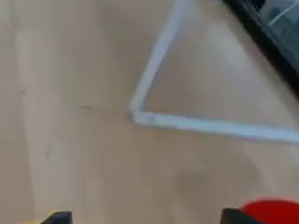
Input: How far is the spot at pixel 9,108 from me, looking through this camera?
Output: I'd say 33.4 cm.
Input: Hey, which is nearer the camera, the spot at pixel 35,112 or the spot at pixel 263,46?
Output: The spot at pixel 35,112.
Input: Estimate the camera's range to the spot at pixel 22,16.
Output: I'd estimate 44.6 cm.
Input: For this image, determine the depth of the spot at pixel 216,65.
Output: The spot at pixel 216,65 sits about 51.2 cm away.
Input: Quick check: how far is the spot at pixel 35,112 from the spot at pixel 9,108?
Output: approx 1.9 cm
